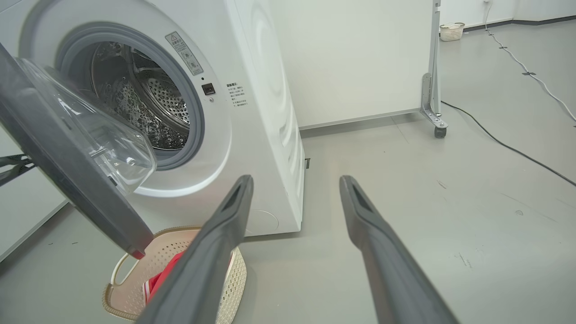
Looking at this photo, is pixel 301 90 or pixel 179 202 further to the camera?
pixel 301 90

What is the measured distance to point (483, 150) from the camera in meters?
0.793

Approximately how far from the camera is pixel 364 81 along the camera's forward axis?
0.991 metres

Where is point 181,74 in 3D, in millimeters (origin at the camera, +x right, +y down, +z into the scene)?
(-208, -210, 438)

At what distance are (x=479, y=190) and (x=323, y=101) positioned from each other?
2.336 feet

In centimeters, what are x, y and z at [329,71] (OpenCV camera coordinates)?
(19.7, -48.1, 98.0)

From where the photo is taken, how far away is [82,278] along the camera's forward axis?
0.776 meters

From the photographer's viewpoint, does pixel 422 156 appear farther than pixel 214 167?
Yes

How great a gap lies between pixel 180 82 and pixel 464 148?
987mm

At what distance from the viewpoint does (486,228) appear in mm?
551

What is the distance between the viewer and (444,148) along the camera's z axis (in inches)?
33.92

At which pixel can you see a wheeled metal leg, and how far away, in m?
(434, 108), 1.016 m

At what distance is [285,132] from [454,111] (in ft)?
3.146

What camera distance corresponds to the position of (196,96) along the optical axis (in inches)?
18.48

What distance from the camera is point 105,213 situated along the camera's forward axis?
270mm

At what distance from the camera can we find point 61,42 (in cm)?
40.8

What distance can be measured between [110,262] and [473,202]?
4.079 feet

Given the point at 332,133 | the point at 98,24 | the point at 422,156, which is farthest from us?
the point at 332,133
